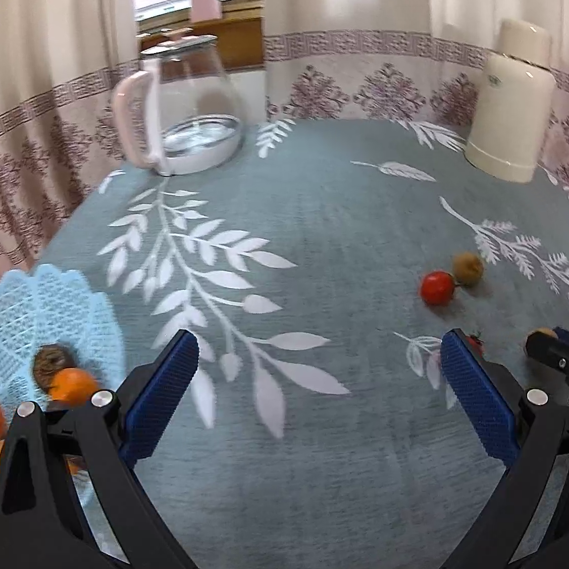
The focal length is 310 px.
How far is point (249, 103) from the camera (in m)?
0.584
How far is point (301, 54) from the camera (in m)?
0.491
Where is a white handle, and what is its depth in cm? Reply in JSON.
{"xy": [127, 88], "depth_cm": 29.0}
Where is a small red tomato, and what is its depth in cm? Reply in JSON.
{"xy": [436, 291], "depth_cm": 22.1}
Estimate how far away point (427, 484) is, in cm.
12.7
